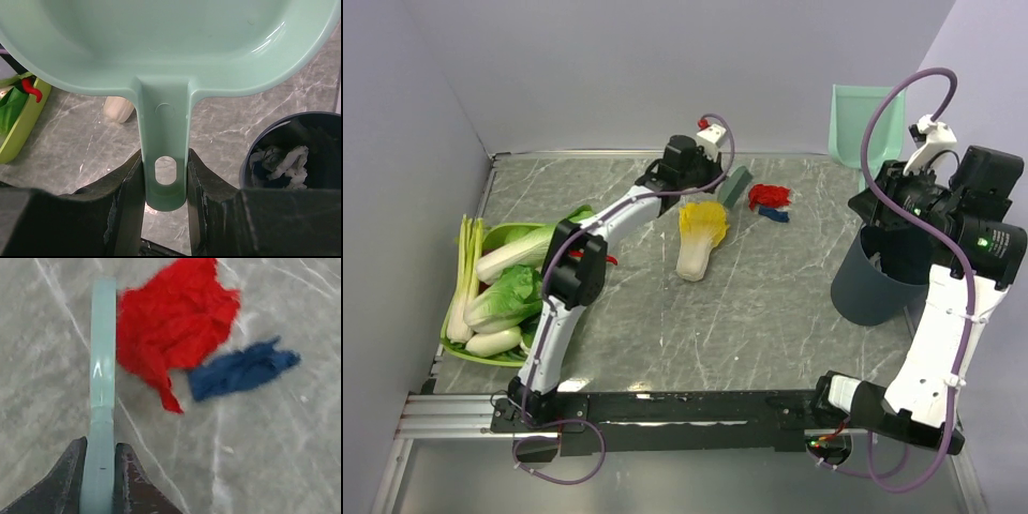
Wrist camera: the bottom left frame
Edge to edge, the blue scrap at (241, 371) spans 1.2 inches.
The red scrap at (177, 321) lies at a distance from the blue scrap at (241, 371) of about 2.3 inches.
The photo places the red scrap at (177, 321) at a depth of 12.7 inches.
